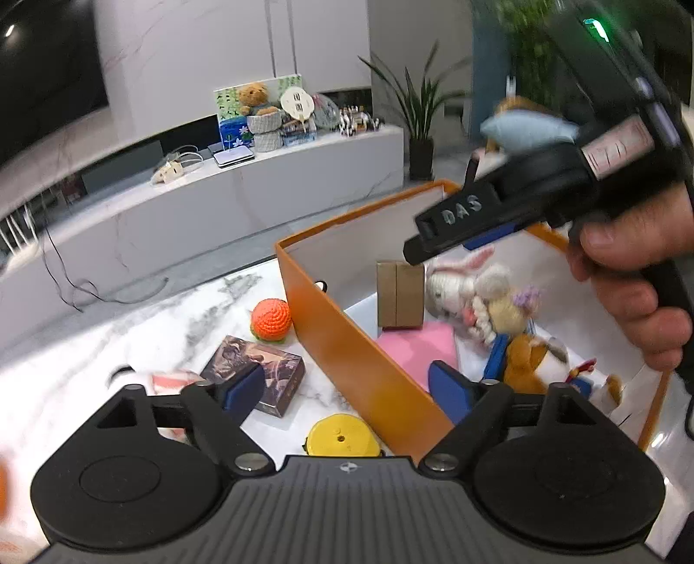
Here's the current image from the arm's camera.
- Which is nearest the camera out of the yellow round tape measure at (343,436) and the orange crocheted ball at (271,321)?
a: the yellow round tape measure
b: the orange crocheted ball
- a
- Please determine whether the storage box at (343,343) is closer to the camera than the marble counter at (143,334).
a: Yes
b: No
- a
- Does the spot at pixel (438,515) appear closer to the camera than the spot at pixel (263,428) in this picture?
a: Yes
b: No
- a
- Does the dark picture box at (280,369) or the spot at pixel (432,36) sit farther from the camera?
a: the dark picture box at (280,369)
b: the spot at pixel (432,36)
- b
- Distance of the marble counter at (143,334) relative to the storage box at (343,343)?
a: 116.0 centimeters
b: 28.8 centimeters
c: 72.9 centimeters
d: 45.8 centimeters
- b
